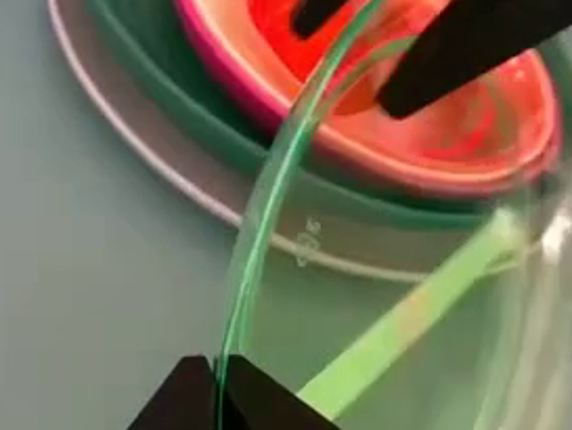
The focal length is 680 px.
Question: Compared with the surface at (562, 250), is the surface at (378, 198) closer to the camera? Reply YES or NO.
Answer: YES

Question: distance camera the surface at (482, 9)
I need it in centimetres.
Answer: 12.8 cm

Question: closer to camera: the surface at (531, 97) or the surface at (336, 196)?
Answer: the surface at (336, 196)

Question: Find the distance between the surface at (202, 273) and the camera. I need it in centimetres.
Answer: 24.1 cm

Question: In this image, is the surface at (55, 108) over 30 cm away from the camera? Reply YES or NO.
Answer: NO

